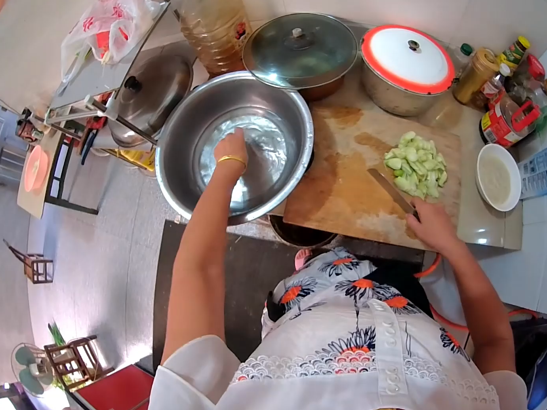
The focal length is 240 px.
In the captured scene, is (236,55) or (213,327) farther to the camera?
(236,55)

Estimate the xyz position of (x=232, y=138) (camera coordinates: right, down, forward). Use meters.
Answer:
(-0.086, -0.137, 0.486)

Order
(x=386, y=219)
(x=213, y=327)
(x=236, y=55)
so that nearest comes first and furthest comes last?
(x=213, y=327) < (x=386, y=219) < (x=236, y=55)

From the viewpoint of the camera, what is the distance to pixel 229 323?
1.29 metres

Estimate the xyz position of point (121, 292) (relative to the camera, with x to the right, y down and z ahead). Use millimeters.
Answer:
(-1042, 593, 1341)

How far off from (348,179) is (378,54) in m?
0.28

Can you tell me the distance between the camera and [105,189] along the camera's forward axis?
59.56 inches

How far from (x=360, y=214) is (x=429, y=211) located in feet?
0.50

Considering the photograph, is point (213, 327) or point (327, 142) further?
point (327, 142)

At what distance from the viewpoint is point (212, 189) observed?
387 mm

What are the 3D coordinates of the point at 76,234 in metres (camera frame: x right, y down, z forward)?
(-1.527, 0.228, 1.409)

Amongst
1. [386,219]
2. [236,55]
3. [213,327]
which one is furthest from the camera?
[236,55]

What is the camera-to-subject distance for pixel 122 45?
0.34 m

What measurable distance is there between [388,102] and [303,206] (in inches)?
12.16

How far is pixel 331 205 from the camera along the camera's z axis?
491 mm

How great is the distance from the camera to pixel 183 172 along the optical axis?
0.54 metres

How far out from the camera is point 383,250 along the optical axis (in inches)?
44.13

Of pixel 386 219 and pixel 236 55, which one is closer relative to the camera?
pixel 386 219

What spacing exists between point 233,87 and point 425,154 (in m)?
0.46

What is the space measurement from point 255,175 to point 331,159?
0.18 m

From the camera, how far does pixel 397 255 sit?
1117 mm

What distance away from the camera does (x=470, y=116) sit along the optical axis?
1.576ft

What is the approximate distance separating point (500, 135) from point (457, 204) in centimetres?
22.4
